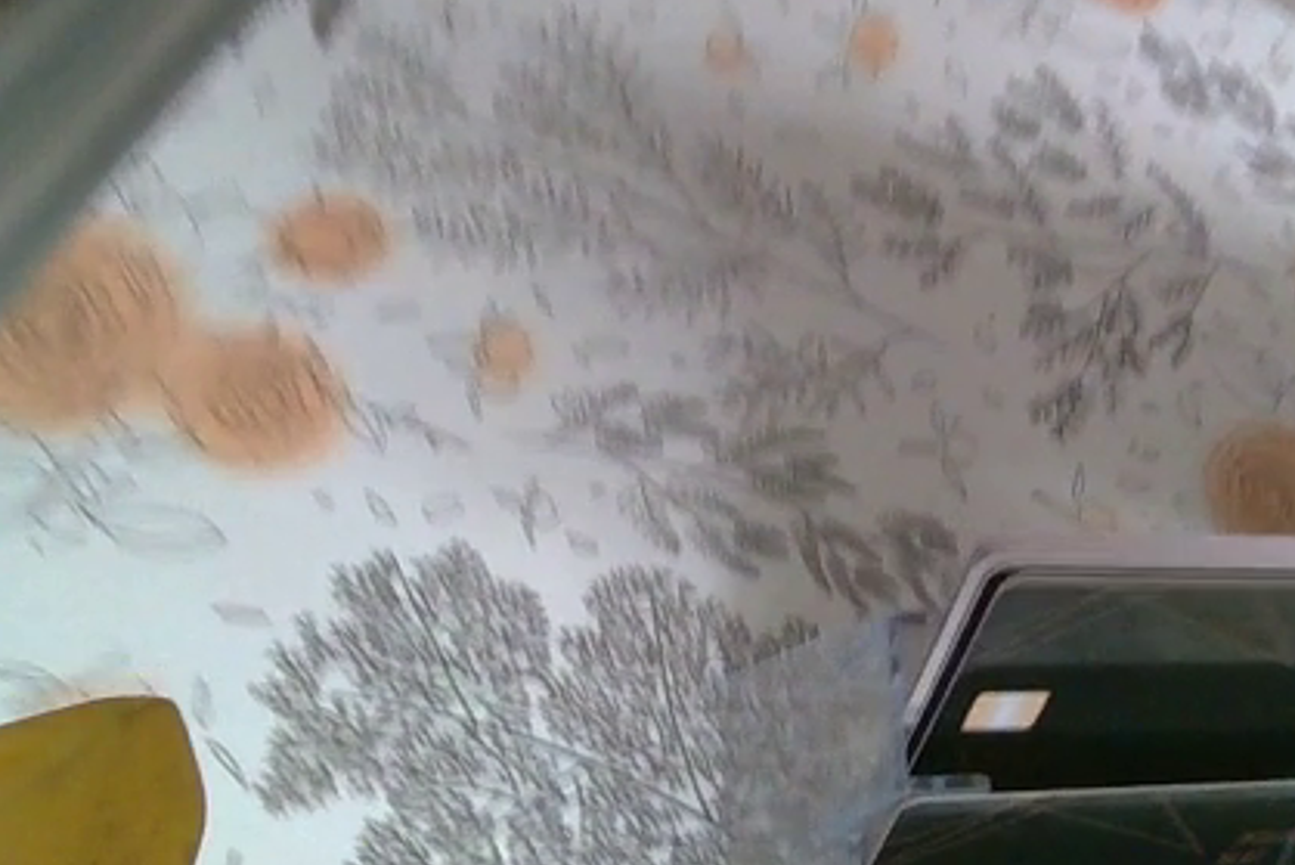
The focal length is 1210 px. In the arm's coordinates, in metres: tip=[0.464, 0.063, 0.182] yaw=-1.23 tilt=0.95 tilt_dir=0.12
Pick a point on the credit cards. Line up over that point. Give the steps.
Credit cards: pixel (1225, 683)
Going straight down, the gripper lands at: (558, 840)
Error right in the picture ≈ 0.083 m
Error up in the picture ≈ 0.016 m
Picture right, in the arm's axes = (cos(yaw), sin(yaw)) = (cos(-1.23), sin(-1.23)) = (0.334, -0.942)
Picture up, in the arm's axes = (-sin(yaw), cos(yaw)) = (0.942, 0.334)
Move = error right × picture right + error up × picture up = 0.083 × (0.334, -0.942) + 0.016 × (0.942, 0.334) = (0.043, -0.073) m
New position = tip + move = (0.464, 0.063) + (0.043, -0.073) = (0.507, -0.010) m
Length of the move = √(0.043² + (-0.073)²) = 0.085 m
Already lined up (within 0.02 m)? 0.085 ≥ 0.02, so no
